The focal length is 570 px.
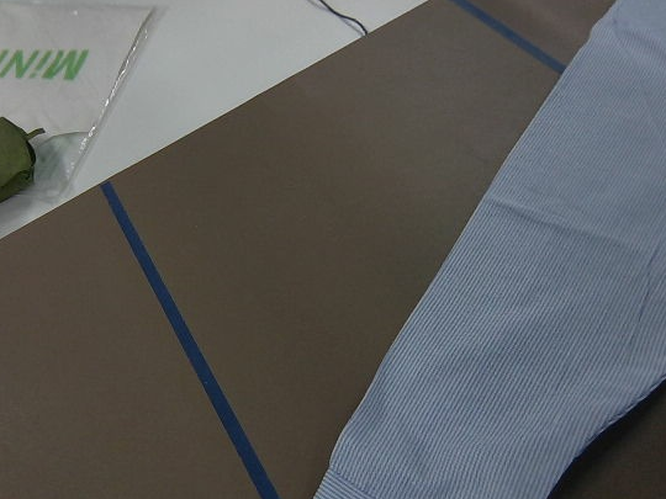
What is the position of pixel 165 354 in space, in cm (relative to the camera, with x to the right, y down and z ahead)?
(-12.5, 7.8, 42.3)

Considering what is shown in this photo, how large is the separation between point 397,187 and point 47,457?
33.0cm

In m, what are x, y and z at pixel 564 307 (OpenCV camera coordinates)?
(0.158, 0.040, 0.398)

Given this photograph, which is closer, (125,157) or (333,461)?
(333,461)

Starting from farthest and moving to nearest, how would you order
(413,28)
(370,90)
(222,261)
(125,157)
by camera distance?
(125,157) > (413,28) > (370,90) > (222,261)

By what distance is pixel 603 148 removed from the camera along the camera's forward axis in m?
0.47

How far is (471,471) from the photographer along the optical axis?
0.34 m

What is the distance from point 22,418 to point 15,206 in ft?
1.14

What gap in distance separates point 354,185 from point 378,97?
0.10 m

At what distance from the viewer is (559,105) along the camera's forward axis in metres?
0.50

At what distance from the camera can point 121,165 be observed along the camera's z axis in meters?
0.69

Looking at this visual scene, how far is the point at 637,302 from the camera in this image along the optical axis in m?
0.40

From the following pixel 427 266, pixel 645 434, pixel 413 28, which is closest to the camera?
pixel 645 434

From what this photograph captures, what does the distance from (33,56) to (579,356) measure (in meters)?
0.82

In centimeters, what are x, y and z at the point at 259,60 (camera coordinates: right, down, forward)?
(-9.6, -24.7, 75.3)

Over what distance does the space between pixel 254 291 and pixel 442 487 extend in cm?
19.4

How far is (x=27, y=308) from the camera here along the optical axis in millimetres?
462

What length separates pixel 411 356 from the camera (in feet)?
1.29

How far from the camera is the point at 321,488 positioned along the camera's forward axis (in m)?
0.35

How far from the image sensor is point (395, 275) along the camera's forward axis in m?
0.43

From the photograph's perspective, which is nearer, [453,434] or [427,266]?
[453,434]

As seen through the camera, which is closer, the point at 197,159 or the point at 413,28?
the point at 197,159

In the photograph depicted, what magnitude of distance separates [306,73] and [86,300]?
0.29 meters
